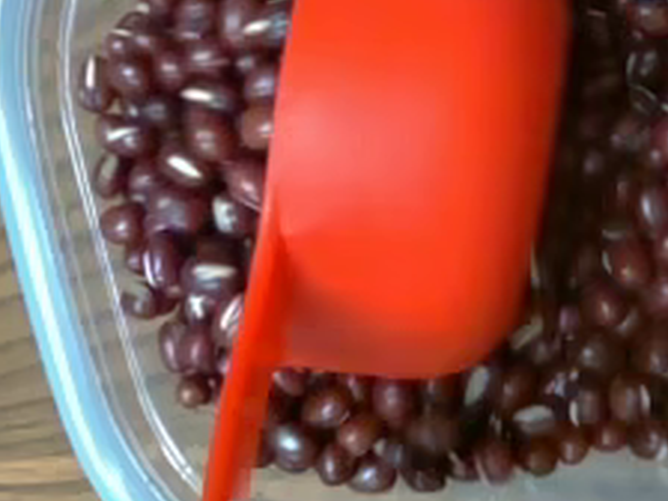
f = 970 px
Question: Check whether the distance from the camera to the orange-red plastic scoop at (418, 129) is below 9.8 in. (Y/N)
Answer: Y.

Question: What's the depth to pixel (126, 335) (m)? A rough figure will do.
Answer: 0.14 m from the camera.

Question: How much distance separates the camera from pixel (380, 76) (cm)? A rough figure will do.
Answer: It's roughly 10 cm from the lens.

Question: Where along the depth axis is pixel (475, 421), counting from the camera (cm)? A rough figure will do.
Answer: It's roughly 14 cm from the lens.

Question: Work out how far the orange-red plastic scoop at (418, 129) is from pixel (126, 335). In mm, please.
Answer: Straight line: 55 mm.

